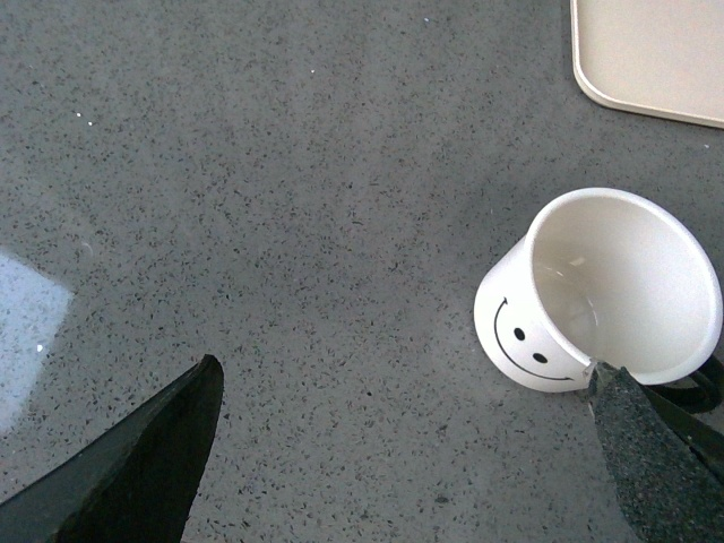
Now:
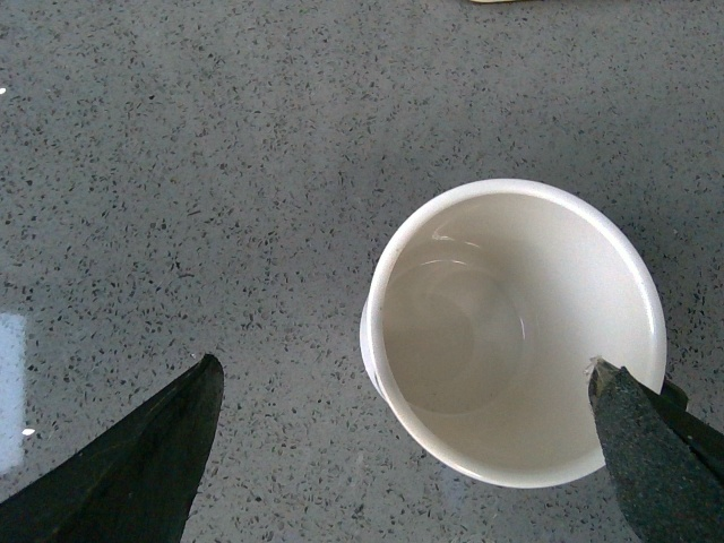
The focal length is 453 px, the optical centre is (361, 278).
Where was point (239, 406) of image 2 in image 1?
[372, 323]
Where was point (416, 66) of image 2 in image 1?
[551, 135]
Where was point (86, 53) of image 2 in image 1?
[325, 66]
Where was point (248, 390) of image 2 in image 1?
[381, 314]
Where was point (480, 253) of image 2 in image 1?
[575, 270]
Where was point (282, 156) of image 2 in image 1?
[443, 166]
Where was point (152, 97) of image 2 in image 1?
[362, 104]
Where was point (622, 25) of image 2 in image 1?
[711, 150]
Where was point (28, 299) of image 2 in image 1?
[245, 205]
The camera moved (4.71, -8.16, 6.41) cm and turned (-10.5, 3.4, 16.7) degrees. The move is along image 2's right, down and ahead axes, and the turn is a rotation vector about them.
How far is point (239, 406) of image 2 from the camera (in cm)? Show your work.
Same point in image 1: (372, 323)
Lens distortion: small
With the camera's turn undone = (372, 323) rotated by (10.5, -3.4, -16.7) degrees = (346, 240)
Shift in y = 240 - 406 = -166 px
Pixels from centre = 240 - 278 = -38 px
Depth = (focal length * move down - pixels from centre * move ahead) / shift = (453 * (-8.16) - (-38) * 6.41) / (-166) = (-3696.48 - (-243.58)) / (-166) = -3452.9 / (-166) = 20.8 cm
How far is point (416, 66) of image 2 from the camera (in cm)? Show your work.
Same point in image 1: (551, 135)
Lens distortion: small
With the camera's turn undone = (551, 135) rotated by (10.5, -3.4, -16.7) degrees = (471, -8)
Shift in y = -8 - 66 = -74 px
Pixels from centre = -8 - 278 = -286 px
Depth = (focal length * move down - pixels from centre * move ahead) / shift = (453 * (-8.16) - (-286) * 6.41) / (-74) = (-3696.48 - (-1833.26)) / (-74) = -1863.22 / (-74) = 25.2 cm
